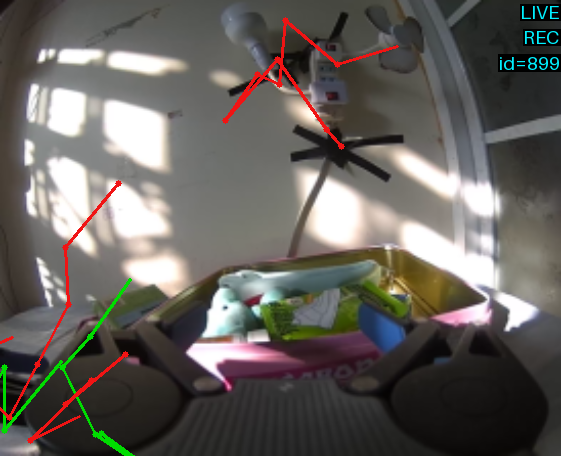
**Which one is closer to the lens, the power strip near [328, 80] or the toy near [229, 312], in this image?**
The toy.

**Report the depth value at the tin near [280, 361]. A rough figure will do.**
150 millimeters.

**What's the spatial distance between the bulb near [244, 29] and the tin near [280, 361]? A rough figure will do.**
504 millimeters.

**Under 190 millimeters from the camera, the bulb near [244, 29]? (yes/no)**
No.

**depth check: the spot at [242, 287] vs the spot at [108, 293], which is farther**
The spot at [108, 293].

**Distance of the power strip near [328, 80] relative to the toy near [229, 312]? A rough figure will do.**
425 millimeters.

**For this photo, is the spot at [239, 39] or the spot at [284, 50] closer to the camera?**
The spot at [239, 39].

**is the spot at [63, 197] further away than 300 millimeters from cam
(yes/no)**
Yes.

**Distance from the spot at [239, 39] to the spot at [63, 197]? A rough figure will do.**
544 millimeters.

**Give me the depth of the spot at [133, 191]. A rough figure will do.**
495 millimeters.

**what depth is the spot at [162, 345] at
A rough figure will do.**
71 millimeters.

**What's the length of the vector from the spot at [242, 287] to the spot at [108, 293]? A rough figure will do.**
413 millimeters.

